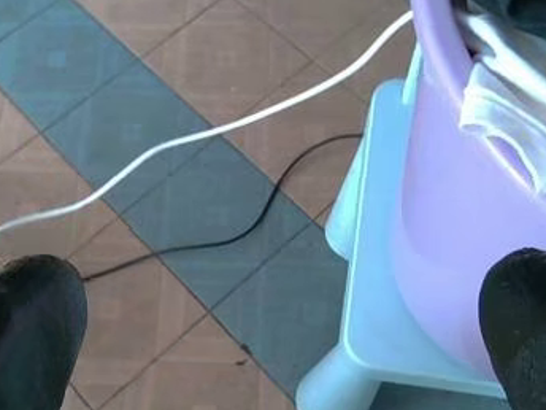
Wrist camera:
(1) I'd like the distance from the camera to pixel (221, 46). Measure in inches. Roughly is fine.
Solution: Around 40 in.
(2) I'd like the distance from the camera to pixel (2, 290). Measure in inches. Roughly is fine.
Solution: Around 3 in.
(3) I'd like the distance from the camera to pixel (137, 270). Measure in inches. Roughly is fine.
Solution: Around 34 in.
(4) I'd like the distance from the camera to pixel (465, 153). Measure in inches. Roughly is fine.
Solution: Around 11 in.
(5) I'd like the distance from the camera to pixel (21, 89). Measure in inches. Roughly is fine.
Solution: Around 39 in.
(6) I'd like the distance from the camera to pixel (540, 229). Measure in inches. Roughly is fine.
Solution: Around 10 in.
